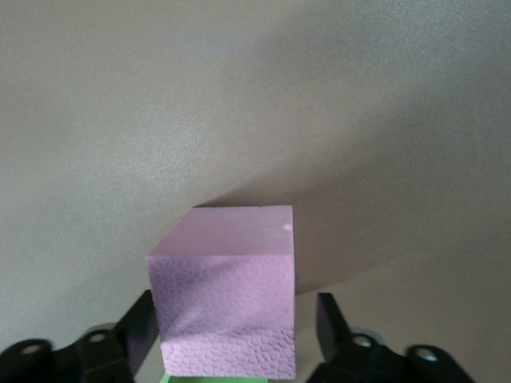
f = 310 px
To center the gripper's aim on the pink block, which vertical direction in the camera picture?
up
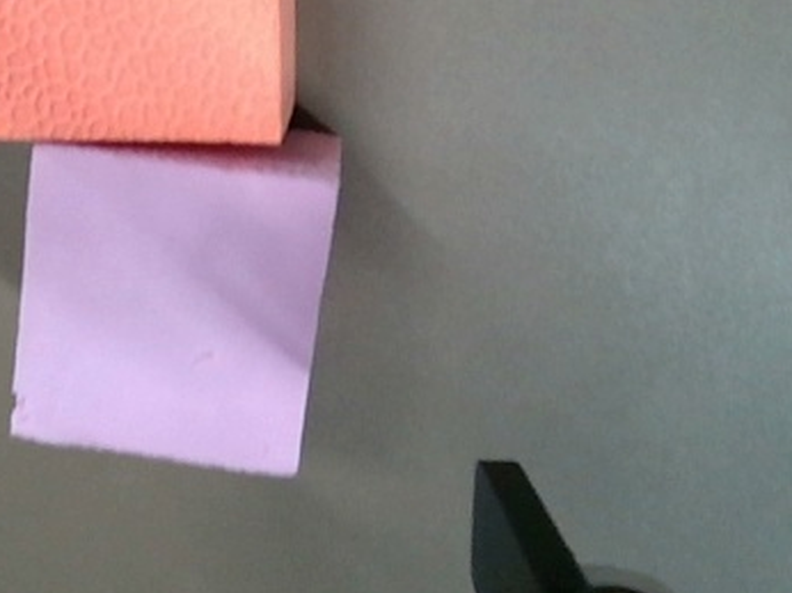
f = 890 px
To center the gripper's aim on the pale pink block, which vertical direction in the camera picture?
up
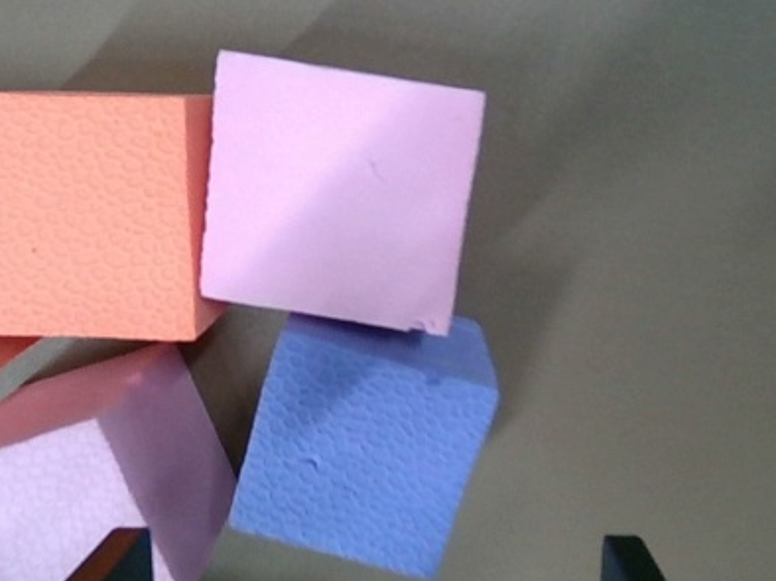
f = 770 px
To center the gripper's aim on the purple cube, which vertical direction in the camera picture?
up
